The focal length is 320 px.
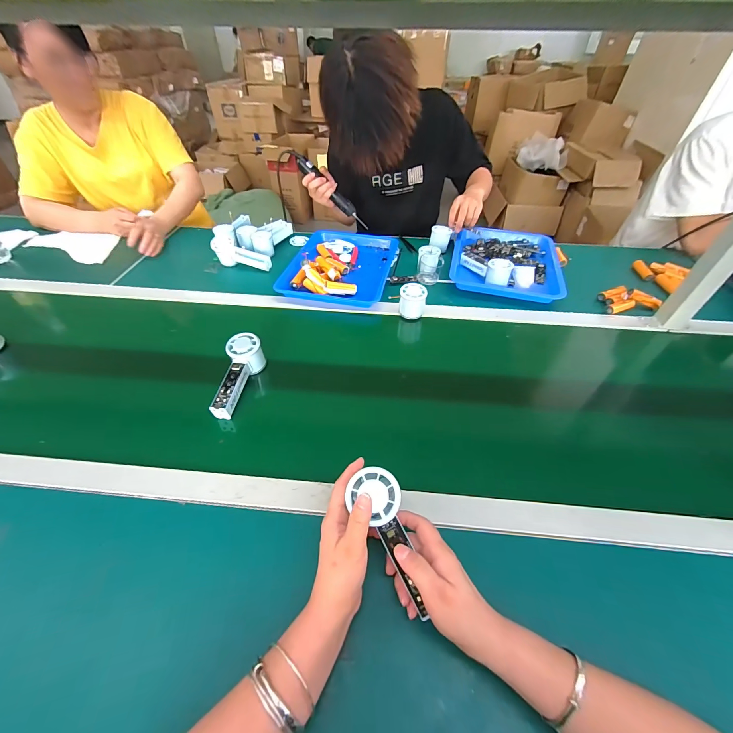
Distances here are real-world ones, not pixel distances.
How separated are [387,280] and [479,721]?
2.433 ft

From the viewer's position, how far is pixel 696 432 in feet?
2.575

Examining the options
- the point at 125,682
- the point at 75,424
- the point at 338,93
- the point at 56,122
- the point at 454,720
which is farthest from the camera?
the point at 56,122

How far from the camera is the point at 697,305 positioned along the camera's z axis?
647 mm

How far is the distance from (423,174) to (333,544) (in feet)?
3.739

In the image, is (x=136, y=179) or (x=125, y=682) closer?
(x=125, y=682)

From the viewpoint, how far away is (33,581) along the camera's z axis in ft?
1.146

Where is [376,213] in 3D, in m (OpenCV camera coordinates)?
(0.038, -0.570, 1.188)

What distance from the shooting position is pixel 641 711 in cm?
25.0

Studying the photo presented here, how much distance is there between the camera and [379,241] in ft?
3.151

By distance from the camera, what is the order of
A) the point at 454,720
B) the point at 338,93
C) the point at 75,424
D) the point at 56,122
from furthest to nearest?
1. the point at 56,122
2. the point at 338,93
3. the point at 75,424
4. the point at 454,720

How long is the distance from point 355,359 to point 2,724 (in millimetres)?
1033

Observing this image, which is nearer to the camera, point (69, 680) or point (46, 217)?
point (69, 680)

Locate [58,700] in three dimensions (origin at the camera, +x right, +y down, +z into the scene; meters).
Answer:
(-0.287, 0.311, 0.295)

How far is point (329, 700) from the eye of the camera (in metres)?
0.300

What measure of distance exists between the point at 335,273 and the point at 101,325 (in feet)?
3.207

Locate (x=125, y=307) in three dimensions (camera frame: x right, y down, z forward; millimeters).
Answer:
(-918, -224, 1208)

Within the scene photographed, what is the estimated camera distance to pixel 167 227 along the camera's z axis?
993 mm

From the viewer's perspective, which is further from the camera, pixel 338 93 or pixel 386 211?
pixel 386 211

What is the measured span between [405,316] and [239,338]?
0.350 metres

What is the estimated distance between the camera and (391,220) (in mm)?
1189

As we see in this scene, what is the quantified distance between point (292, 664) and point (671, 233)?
4.703 ft

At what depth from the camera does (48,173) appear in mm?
1007
